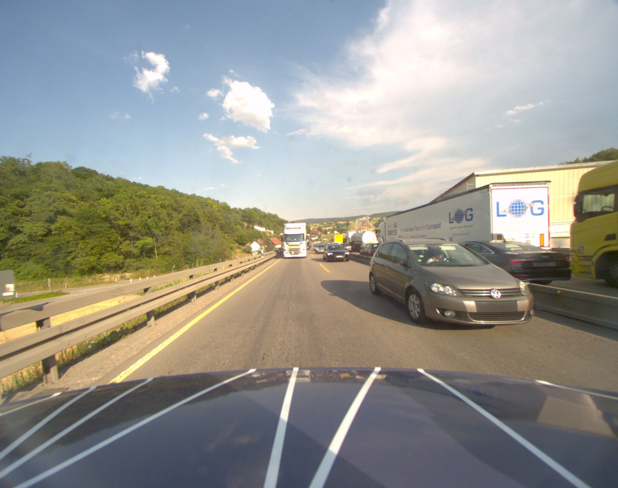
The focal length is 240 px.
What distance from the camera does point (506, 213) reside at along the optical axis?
11340 mm

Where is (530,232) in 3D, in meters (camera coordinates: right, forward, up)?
(9.82, 11.35, 0.48)

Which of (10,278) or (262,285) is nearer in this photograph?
(262,285)

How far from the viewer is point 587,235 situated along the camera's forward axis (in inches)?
307

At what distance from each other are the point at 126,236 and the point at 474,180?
8248 centimetres

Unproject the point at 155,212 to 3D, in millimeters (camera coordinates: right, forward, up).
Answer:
(-46819, 71283, 9560)

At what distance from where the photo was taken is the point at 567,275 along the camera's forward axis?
21.4ft

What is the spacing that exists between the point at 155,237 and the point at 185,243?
8.76 m

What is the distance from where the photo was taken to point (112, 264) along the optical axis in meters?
59.1

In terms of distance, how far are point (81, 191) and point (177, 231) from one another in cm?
2574

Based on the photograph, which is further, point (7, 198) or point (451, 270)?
point (7, 198)

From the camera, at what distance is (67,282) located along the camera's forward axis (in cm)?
5424

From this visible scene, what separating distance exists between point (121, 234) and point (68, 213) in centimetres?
1236

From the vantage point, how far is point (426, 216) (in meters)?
16.8

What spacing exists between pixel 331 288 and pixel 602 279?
7.85 m

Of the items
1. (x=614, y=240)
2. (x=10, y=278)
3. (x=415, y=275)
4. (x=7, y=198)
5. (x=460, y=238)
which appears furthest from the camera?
(x=7, y=198)

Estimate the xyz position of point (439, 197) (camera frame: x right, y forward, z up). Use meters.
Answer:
(17.93, 34.46, 6.39)

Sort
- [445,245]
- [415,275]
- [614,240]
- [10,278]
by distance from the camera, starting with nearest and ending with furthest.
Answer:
[415,275], [614,240], [445,245], [10,278]

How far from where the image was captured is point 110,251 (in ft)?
195

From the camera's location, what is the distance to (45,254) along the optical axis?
53.3 metres

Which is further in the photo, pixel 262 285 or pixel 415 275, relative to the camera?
pixel 262 285

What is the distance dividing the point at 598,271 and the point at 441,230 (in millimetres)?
7681

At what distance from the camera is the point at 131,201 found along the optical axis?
6571 centimetres
